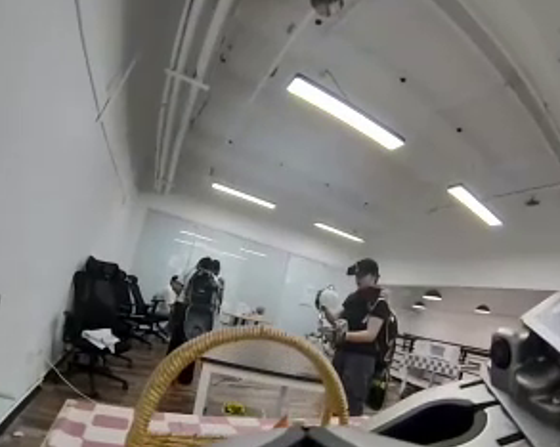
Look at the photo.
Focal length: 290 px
Please compute the straight-line distance between the spot at pixel (274, 52) and the basket handle at (163, 381). Give it in centimeters. Round it. Say it as you would aloud.
three hundred thirty-eight centimetres
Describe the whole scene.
The camera looks up at an angle into a room with long ceiling lights, exposed pipes and white walls. A woven basket handle arches over a pink and white checked surface in the foreground, with part of a mechanical device at the lower right. Further back, a person in dark clothes and a cap stands near a table, other people stand by a glassy wall, and black office chairs line the left side.
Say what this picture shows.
A tilted view of a bright indoor room with a woven basket handle in the foreground and several people standing behind it.
What is the depth value of the basket handle at (163, 381)? Give it in centimeters. Round it. Say it as you would aloud.
thirteen centimetres
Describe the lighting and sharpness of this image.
Bright ceiling lights, somewhat blurry
Compare the spot at pixel (402, 314) with the spot at pixel (516, 407): which one is closer to the camera?
the spot at pixel (516, 407)
